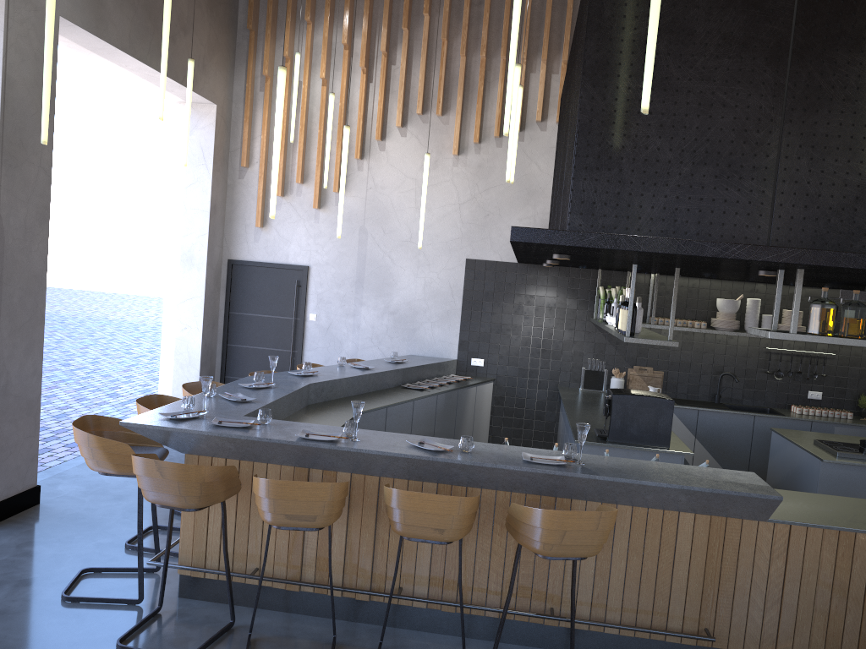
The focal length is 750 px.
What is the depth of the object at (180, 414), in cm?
461.4
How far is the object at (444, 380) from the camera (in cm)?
822.3
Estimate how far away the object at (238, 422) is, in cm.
448.3
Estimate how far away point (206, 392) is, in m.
4.739
